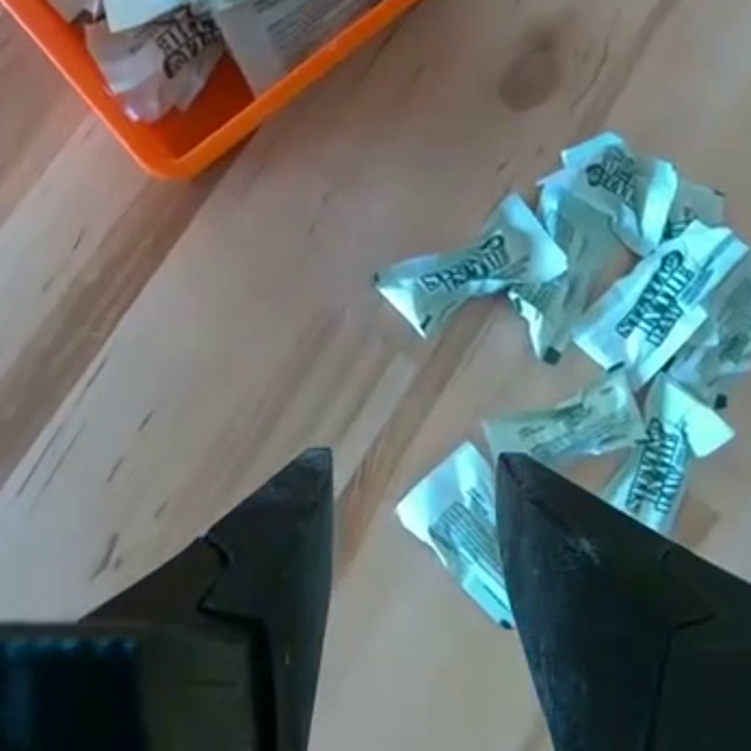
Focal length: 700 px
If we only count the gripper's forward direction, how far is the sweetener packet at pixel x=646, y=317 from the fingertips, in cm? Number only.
13.8
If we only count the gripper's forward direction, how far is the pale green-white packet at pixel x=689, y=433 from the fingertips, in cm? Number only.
12.6
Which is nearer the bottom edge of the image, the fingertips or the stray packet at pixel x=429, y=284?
the fingertips
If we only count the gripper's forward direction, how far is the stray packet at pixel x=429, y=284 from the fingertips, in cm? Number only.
12.7
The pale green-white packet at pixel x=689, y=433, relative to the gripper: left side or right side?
right
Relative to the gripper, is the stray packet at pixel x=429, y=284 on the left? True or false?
false
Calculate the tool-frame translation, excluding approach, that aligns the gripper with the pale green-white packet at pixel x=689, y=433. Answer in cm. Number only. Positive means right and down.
10.5, 5.0
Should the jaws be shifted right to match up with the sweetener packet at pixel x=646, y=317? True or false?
true
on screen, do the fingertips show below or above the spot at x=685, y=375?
below
